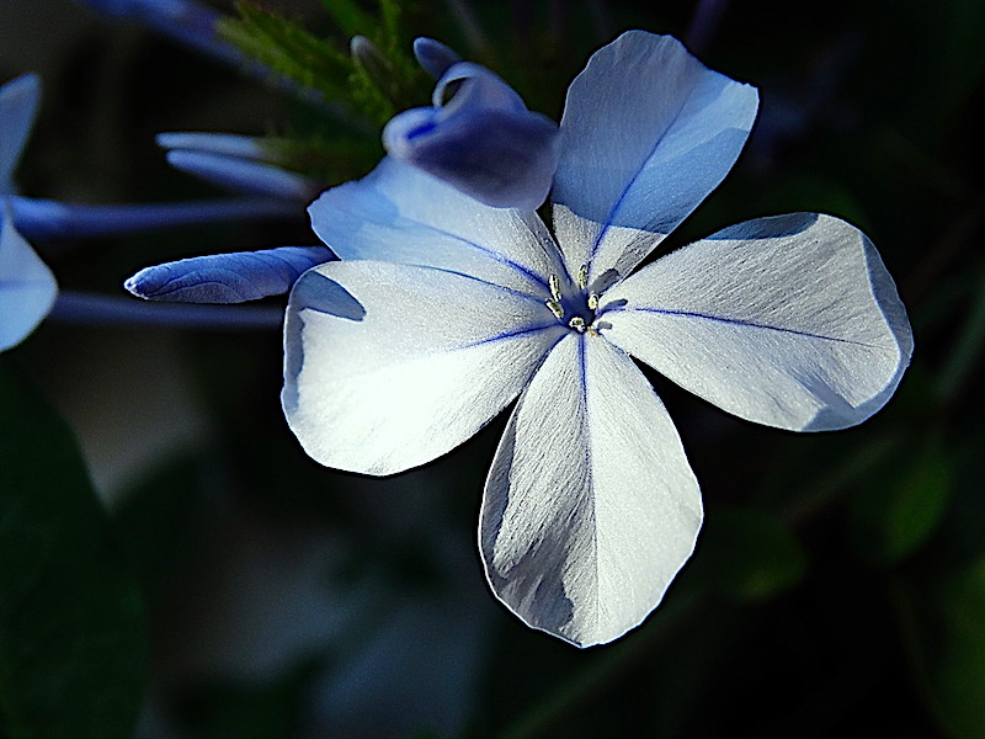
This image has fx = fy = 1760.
open gripper how much for the flower petal near <772, 322>?
Answer:
A gripper closing on the flower petal near <772, 322> needs an opening of about 0.3in.
Does the white petal near <589, 496> fit in 0.9in of space side to side? Answer yes or no.
Answer:
Yes.
If you measured the white petal near <589, 496> with a tape, what would you get along its longest side?
Answer:
The longest side of the white petal near <589, 496> is approximately 0.5in.
The flower petal near <772, 322> — real length?
Answer:
The overall length of the flower petal near <772, 322> works out to 0.5in.
Estimate how far from the lens the flower petal near <772, 322> is.
Answer:
In this image, the depth of the flower petal near <772, 322> is roughly 2.9in.
